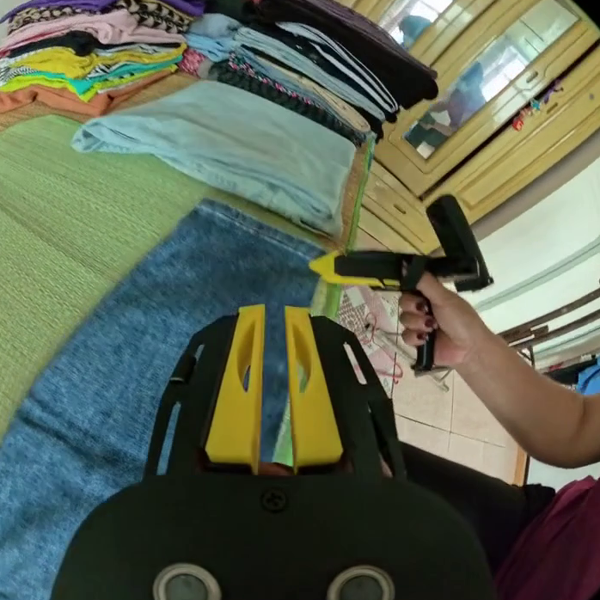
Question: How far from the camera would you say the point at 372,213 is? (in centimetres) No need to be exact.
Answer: 228 centimetres or so.

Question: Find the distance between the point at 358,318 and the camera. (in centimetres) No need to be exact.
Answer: I'd estimate 211 centimetres.

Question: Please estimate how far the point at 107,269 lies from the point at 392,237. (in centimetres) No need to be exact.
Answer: Somewhere around 256 centimetres.

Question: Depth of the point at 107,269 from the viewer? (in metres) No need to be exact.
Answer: Roughly 0.37 metres.

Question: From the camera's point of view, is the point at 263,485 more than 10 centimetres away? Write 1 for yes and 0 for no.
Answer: 0

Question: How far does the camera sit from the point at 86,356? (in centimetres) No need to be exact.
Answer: Around 30 centimetres.

